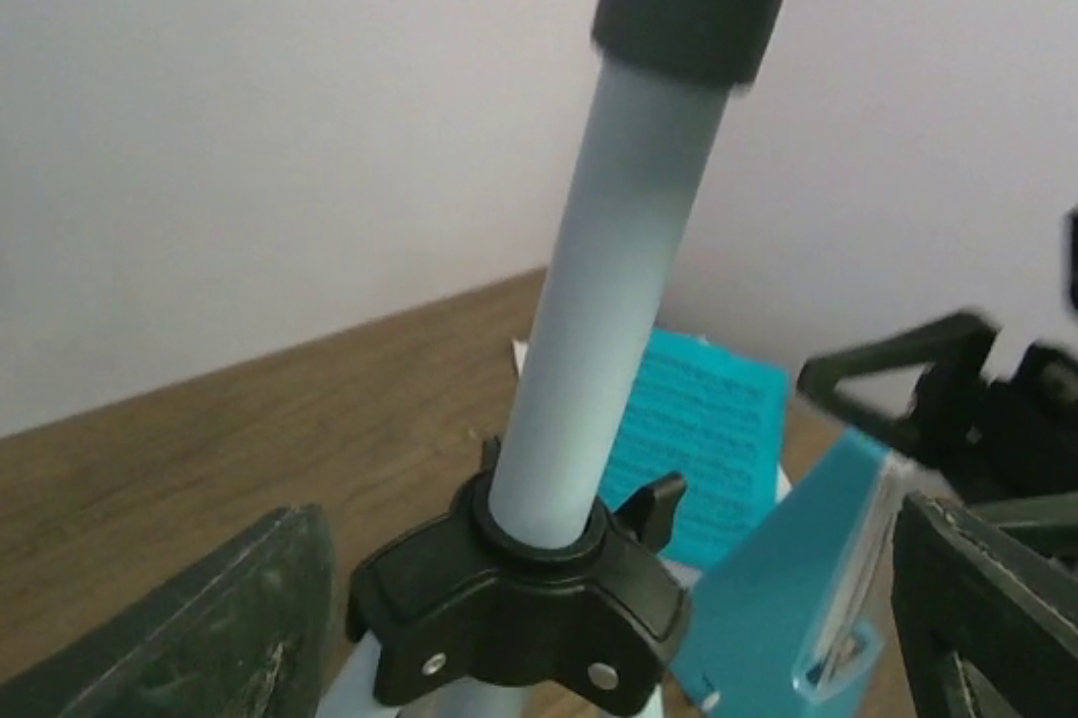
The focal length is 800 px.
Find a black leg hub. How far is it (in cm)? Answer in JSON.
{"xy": [519, 609], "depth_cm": 13.9}
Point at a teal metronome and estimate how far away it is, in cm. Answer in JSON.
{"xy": [814, 578], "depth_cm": 41.9}
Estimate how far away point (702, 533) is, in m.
0.597
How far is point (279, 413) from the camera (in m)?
0.595
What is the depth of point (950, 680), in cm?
8.1
